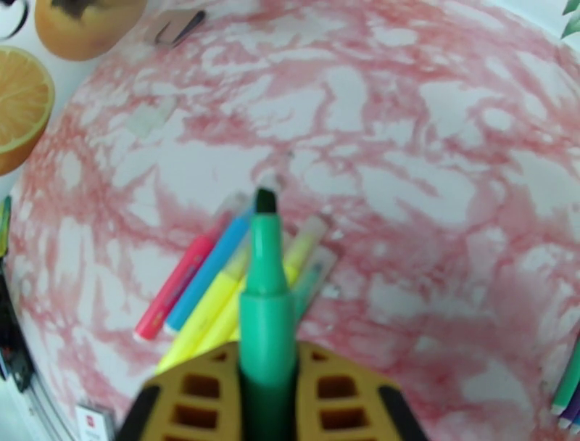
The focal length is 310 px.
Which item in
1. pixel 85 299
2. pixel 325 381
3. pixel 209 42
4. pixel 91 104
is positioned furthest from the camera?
pixel 91 104

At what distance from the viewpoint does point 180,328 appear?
0.620 feet

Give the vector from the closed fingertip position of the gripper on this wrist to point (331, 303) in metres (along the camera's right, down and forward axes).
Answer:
(0.033, 0.009, 0.089)

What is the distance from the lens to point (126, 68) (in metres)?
0.388

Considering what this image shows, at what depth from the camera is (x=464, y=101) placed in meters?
0.201

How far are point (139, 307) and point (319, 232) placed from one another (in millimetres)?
155

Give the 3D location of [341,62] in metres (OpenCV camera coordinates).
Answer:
(0.063, -0.138, 0.255)

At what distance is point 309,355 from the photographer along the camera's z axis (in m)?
0.078

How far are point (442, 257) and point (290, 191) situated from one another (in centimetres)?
11.7

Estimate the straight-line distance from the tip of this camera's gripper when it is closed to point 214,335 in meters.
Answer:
0.104

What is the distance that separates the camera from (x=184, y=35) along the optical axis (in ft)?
1.183

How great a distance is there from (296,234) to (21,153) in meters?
0.610

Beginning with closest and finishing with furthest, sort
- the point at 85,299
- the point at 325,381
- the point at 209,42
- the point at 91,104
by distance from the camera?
1. the point at 325,381
2. the point at 85,299
3. the point at 209,42
4. the point at 91,104

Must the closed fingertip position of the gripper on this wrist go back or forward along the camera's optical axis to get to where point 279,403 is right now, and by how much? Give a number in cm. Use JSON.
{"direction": "back", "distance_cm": 2.5}

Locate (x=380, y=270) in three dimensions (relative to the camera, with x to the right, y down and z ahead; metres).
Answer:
(0.067, 0.038, 0.177)

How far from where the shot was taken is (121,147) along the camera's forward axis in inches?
12.01

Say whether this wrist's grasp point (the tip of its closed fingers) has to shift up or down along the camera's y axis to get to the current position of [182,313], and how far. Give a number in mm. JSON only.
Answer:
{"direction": "down", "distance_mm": 22}

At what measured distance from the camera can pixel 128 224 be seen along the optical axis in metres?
0.256

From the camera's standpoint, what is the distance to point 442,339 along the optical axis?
147 mm

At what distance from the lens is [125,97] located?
0.349m

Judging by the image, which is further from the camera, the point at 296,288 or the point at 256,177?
the point at 256,177

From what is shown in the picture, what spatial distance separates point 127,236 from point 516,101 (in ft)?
1.234

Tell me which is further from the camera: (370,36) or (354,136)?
(370,36)

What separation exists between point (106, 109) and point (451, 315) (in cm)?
45.0

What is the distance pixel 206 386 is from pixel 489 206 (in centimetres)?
20.0

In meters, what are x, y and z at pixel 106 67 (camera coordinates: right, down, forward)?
(-0.294, -0.250, 0.424)

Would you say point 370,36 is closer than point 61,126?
Yes
